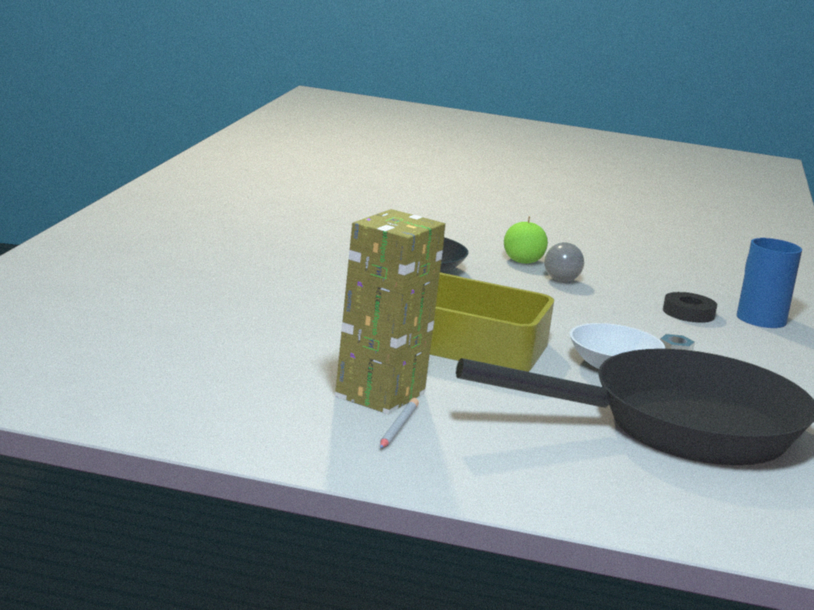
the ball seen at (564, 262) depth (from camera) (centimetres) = 195
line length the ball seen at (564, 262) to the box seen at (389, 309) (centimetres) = 56
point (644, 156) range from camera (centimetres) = 285
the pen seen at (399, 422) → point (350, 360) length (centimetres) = 9
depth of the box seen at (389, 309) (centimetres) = 145
